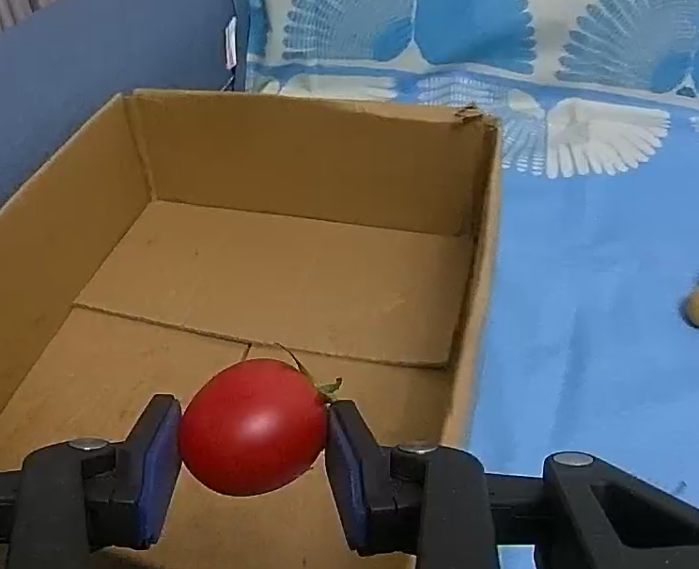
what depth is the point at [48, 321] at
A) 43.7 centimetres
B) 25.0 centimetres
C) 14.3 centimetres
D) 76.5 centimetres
A) 43.7 centimetres
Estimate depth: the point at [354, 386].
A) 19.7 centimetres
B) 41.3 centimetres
B) 41.3 centimetres
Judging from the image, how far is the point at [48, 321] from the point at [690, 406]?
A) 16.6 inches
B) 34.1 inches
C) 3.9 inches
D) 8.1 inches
A) 16.6 inches
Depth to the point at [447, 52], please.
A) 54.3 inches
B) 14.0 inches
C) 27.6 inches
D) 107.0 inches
C) 27.6 inches
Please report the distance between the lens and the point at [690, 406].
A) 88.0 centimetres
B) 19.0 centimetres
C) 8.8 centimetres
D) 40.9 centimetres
D) 40.9 centimetres
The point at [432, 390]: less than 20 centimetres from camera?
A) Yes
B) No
B) No
